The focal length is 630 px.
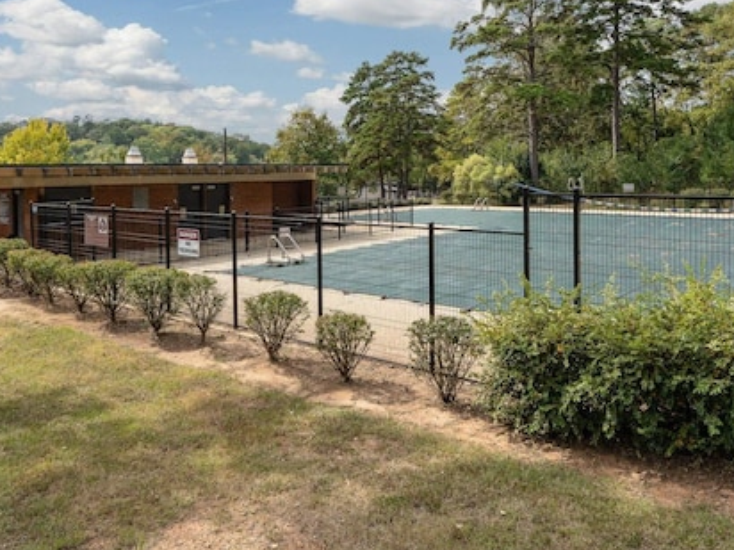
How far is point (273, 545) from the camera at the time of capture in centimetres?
326

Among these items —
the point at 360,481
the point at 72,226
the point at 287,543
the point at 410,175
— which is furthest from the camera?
the point at 410,175

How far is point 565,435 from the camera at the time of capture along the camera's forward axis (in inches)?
170

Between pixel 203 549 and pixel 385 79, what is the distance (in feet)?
143

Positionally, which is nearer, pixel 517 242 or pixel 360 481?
pixel 360 481

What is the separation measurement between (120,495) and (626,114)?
42478 millimetres

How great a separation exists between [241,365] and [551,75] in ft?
122

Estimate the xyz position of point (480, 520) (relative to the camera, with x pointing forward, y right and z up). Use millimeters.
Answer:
(3375, 593, -1276)

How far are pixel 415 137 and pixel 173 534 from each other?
41001mm

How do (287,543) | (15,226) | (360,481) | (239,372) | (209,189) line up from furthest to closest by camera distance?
(209,189)
(15,226)
(239,372)
(360,481)
(287,543)

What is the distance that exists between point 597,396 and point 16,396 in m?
4.85

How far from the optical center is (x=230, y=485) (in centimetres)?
394

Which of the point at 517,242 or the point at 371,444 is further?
the point at 517,242

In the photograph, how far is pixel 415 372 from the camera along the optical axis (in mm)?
5936

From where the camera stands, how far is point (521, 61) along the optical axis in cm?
3748

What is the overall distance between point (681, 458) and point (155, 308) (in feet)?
19.1

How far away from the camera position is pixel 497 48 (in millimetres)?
36167

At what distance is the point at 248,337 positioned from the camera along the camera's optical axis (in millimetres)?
7585

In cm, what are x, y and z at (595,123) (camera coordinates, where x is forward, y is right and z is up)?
(4129, 1530, 1013)

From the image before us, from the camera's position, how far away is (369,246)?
18802mm

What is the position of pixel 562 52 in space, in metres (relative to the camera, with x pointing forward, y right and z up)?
(34.12, 10.83, 12.36)

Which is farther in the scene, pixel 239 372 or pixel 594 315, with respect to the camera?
pixel 239 372

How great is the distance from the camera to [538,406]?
4401mm
